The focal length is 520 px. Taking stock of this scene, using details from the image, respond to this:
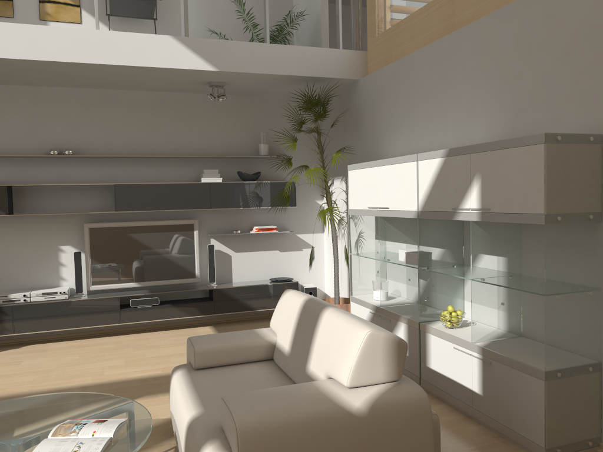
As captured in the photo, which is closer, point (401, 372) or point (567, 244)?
point (401, 372)

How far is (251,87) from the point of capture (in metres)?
5.84

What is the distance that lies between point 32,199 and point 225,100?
2383mm

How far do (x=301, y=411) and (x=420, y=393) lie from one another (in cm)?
57

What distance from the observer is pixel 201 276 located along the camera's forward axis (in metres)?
6.16

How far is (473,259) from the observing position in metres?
3.30

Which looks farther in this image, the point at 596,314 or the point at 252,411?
the point at 596,314

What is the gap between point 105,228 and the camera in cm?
570

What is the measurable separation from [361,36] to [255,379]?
4.17m

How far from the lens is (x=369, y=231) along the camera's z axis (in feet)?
16.7

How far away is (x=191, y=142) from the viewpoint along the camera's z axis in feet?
19.9

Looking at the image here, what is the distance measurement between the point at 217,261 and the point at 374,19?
3208 millimetres

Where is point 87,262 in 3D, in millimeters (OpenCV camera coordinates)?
(-2314, 391, 5645)

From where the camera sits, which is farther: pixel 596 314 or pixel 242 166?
pixel 242 166

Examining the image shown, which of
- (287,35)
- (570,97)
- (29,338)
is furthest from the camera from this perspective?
(287,35)

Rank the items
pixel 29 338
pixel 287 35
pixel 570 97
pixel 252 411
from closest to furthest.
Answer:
pixel 252 411 < pixel 570 97 < pixel 29 338 < pixel 287 35

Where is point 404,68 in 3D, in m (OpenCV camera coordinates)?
(0.93, -1.42, 4.70)

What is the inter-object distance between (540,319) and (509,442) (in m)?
0.79

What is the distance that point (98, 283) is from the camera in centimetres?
570

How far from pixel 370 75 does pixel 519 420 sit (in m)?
3.57

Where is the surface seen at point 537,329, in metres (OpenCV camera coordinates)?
(1.51, 0.66, 3.33)

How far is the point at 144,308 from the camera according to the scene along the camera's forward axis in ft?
18.6

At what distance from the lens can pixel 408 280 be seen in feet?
14.9
